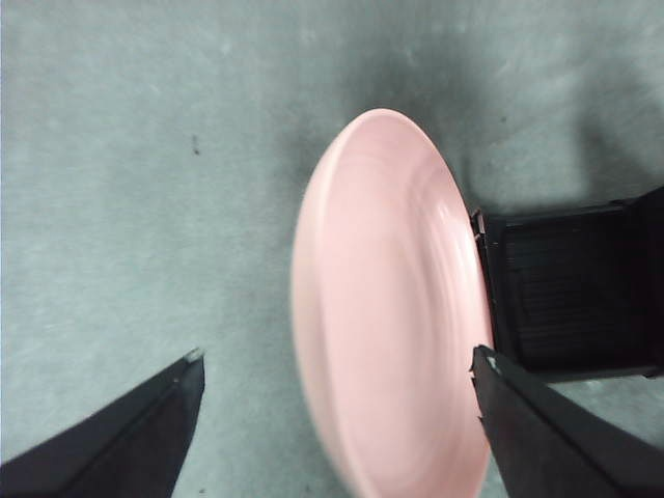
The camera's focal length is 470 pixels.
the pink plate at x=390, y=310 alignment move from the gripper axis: 2.6 centimeters to the right and 4.8 centimeters down
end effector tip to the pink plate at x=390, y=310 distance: 13.1 centimeters
